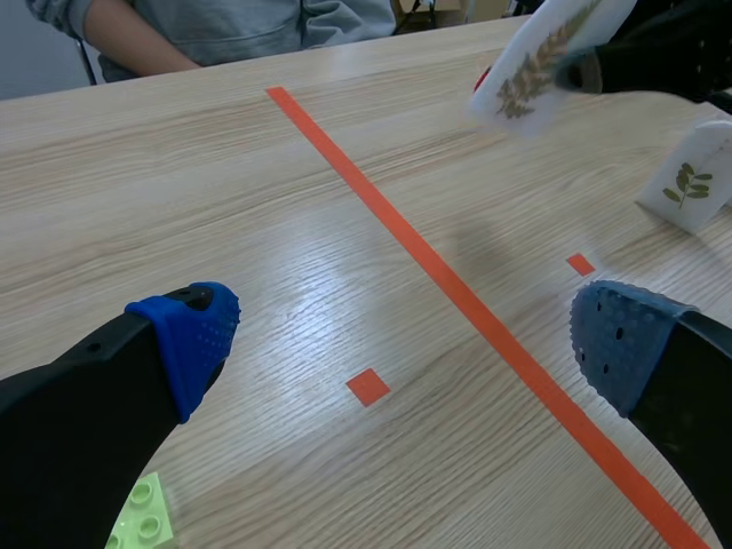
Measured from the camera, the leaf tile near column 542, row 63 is 27.9cm away.
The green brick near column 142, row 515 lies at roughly 21.0cm from the camera.
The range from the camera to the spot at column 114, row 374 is 7.4cm.
